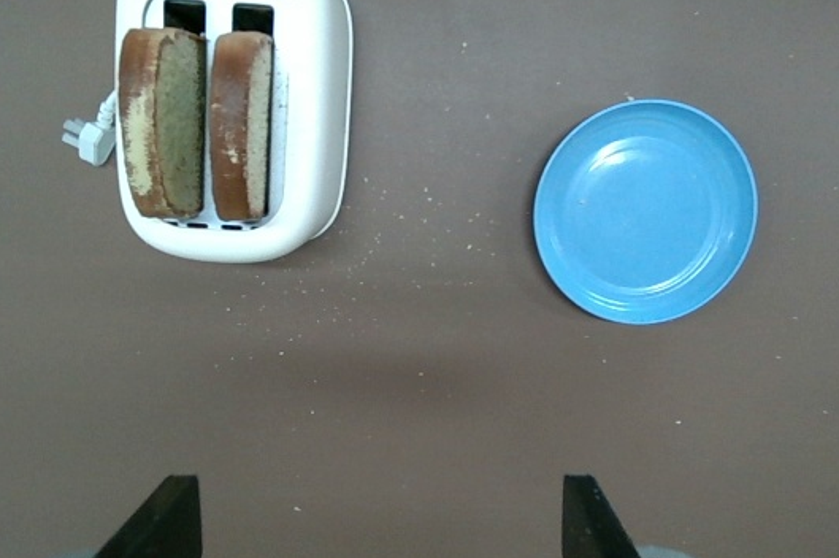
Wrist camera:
the blue plate/the bread slice at 160,73 closer to camera	bread slice
the blue plate - width (cm)	19.8
